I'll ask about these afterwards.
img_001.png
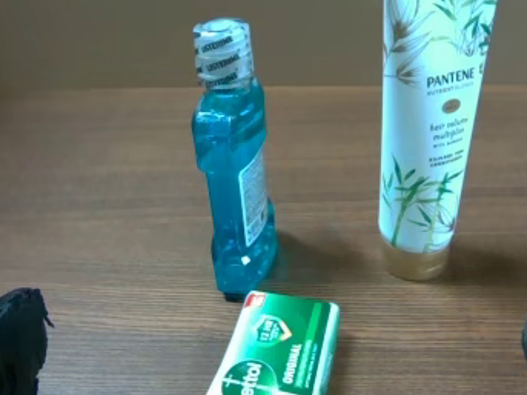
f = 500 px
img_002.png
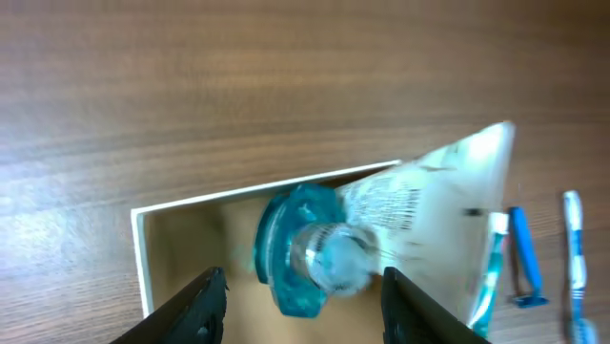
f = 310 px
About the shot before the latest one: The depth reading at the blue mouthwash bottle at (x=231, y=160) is 278 millimetres.
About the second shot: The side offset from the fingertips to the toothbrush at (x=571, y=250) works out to 331 millimetres right.
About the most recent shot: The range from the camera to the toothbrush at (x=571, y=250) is 378 millimetres.
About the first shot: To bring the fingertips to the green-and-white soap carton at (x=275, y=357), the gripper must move 6 millimetres left, 145 millimetres down and 112 millimetres forward.
